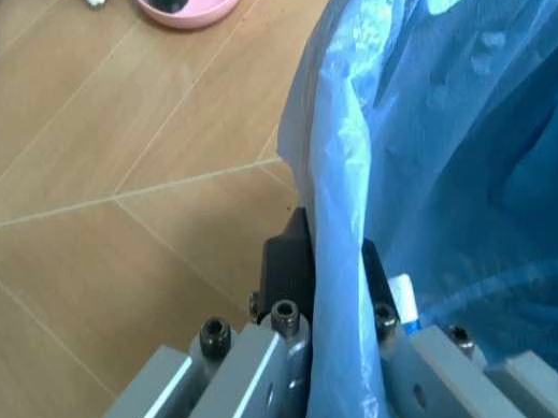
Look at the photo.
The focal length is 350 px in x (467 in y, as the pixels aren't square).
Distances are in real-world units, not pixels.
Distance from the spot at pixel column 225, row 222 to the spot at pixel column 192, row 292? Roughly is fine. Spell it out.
Eight centimetres
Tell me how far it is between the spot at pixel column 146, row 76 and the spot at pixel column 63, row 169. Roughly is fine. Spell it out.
Sixteen centimetres
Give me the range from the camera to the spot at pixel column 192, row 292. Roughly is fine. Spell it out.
Forty-two centimetres
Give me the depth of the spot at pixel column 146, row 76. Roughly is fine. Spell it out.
Fifty-four centimetres
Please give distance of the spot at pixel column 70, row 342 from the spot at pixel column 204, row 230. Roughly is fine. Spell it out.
Eighteen centimetres
